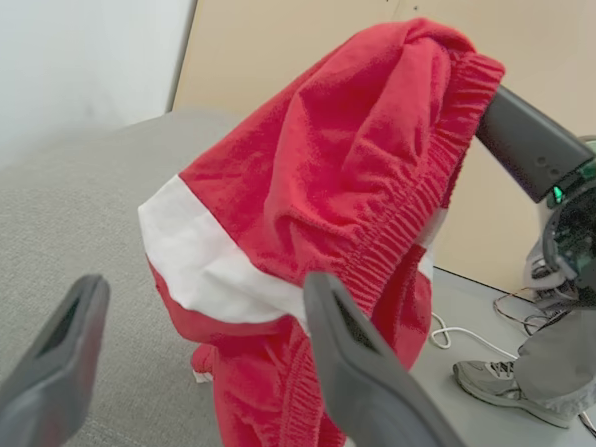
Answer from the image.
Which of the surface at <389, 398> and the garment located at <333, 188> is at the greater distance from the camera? The garment located at <333, 188> is further.
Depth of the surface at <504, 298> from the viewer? It's about 66 inches away.
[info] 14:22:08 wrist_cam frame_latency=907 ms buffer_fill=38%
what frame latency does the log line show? the log line shows a frame latency of 907 ms.
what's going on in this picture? a red and white piece of clothing is draped from a dark robot arm over a grey surface, with gripper fingers in front and someone's shoe off to the right.
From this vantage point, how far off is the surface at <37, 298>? Maybe 14 inches.
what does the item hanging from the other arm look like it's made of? soft, velvety fabric
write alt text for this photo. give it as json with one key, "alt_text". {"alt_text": "a red and white garment hanging from a dark robot arm above a grey surface, with a gripper's fingers in the foreground"}
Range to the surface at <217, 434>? Roughly 13 inches from the viewpoint.
